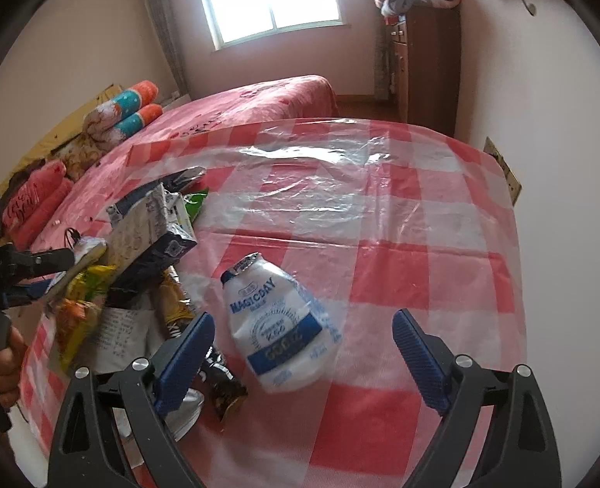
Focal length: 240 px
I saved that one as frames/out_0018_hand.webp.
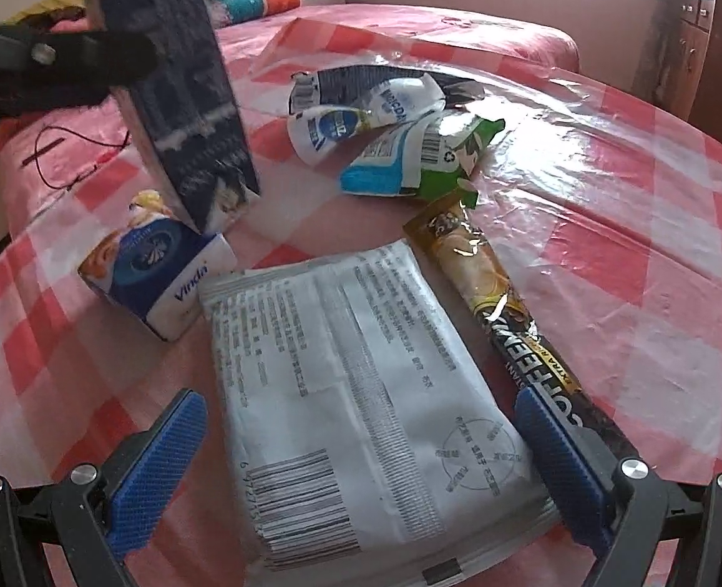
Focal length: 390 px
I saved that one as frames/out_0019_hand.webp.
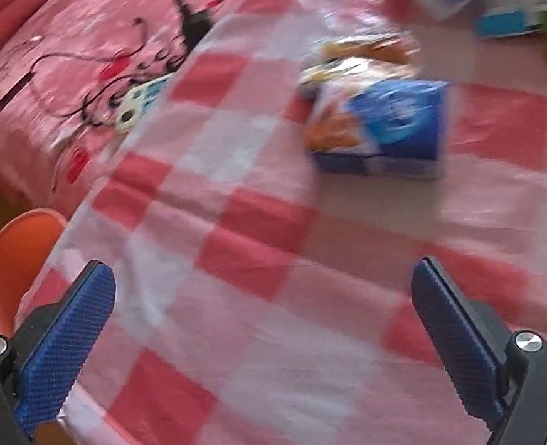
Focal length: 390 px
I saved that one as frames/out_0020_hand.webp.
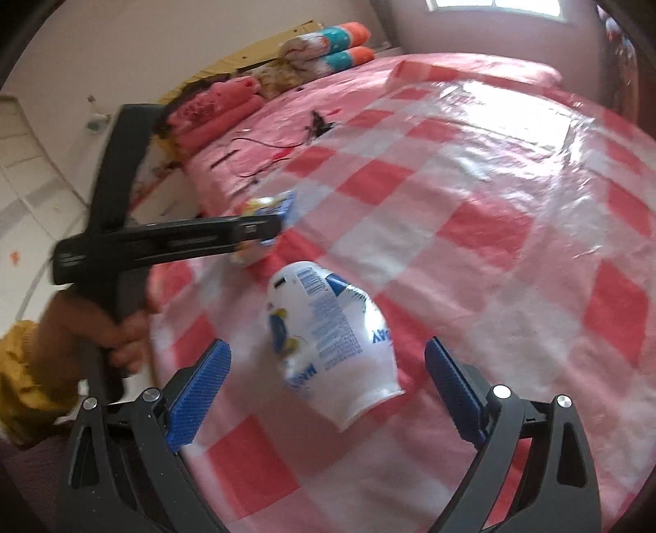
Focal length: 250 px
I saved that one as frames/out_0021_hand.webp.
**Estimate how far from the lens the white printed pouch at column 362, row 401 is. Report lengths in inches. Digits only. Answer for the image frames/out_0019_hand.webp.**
4.3

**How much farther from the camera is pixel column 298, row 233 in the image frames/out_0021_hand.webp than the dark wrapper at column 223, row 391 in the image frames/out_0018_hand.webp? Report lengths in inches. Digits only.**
3.8

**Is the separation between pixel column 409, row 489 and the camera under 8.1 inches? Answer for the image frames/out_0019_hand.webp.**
yep

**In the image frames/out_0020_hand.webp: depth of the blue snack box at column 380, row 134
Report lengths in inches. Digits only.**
7.3

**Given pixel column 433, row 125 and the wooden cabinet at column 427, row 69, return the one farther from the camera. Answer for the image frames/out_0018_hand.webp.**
pixel column 433, row 125

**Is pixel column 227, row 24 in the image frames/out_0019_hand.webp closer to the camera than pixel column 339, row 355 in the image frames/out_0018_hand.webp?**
nope

